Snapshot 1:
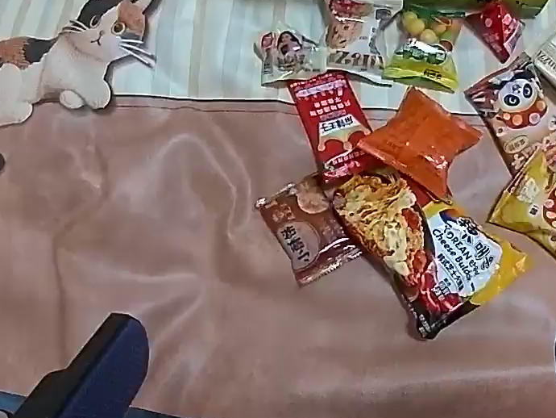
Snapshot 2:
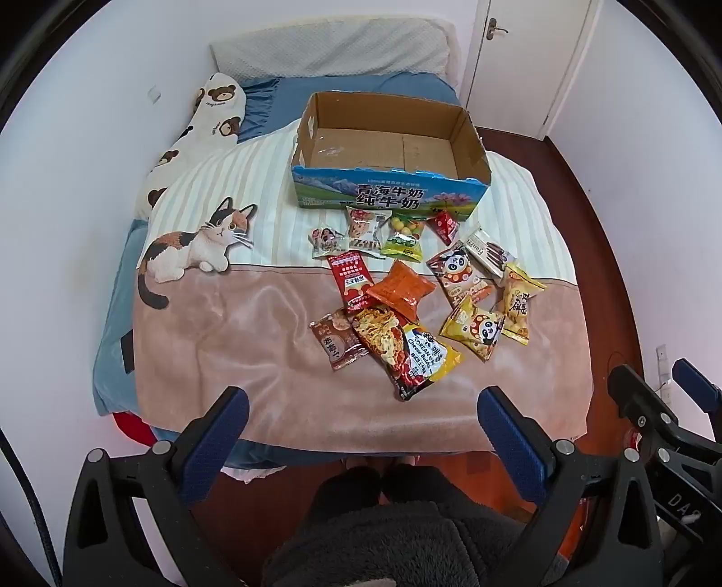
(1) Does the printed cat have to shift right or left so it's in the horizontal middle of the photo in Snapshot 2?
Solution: Right
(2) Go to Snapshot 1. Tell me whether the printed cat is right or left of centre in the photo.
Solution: Left
